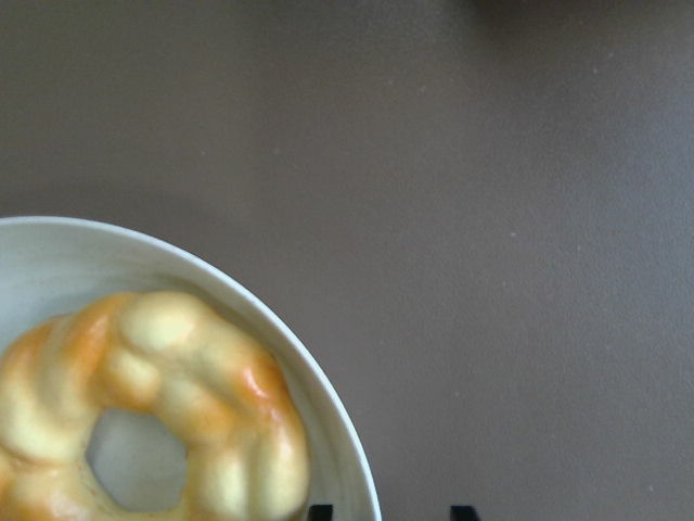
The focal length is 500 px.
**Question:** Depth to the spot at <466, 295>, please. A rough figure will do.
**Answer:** roughly 0.16 metres

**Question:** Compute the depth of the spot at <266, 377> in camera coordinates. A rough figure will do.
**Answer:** roughly 0.15 metres

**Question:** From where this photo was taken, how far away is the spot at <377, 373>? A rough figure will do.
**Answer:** roughly 0.17 metres

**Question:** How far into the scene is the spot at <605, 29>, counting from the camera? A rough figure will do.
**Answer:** roughly 0.16 metres

